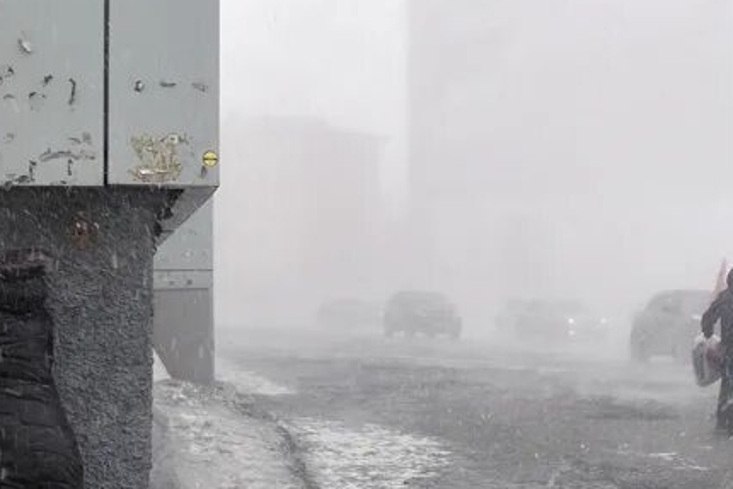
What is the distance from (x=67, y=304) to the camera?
4528mm

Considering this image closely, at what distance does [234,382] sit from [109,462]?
12920 mm

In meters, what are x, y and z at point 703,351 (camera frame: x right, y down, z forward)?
(3.60, 1.15, 13.34)

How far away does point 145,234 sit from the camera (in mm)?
4601

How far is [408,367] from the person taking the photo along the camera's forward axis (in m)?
20.5

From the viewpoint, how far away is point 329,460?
9.69m

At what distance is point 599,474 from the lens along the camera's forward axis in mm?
9088

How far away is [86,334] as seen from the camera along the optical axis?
14.9ft

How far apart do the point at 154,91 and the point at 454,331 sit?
35.3 meters

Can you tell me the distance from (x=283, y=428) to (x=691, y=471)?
3.80m

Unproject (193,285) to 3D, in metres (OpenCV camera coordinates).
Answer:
(-1.85, 0.44, 13.36)

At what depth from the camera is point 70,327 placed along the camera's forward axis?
4524 mm

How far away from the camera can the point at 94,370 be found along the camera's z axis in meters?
4.54

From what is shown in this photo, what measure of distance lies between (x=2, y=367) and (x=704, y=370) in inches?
420

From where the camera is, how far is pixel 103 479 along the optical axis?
14.8ft

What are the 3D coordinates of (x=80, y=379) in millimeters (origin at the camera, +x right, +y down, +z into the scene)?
(-1040, 492, 4533)
